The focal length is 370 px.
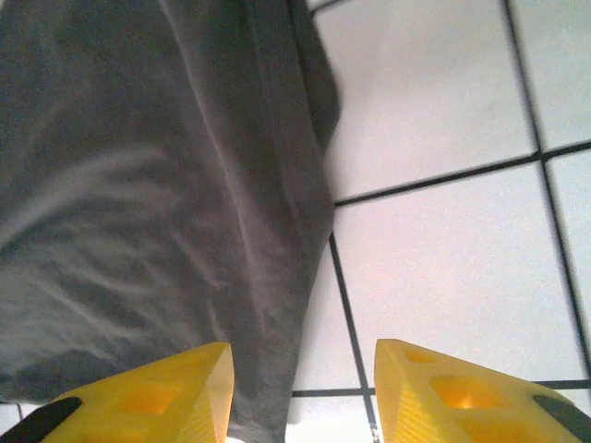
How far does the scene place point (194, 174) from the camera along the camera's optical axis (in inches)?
8.63

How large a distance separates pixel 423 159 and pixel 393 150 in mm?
14

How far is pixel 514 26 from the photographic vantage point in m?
0.154

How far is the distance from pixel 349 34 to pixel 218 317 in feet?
0.565

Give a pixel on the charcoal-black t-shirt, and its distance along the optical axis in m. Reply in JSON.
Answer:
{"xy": [167, 204], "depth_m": 0.228}

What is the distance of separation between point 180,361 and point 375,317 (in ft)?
0.420

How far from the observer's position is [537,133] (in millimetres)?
154

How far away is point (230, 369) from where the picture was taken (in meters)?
0.092

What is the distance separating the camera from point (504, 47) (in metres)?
0.156

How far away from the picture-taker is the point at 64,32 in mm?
249

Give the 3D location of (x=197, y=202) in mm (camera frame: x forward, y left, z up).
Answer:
(220, 59, 14)

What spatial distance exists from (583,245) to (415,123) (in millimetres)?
88

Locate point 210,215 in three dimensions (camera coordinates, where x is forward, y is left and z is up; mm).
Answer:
(217, 51, 6)

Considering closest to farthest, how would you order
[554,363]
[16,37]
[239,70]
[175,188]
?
[554,363] → [239,70] → [175,188] → [16,37]

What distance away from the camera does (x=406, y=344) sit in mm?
85

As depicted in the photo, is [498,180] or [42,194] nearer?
[498,180]

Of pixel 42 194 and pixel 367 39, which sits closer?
pixel 367 39

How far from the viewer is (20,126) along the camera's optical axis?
274 millimetres
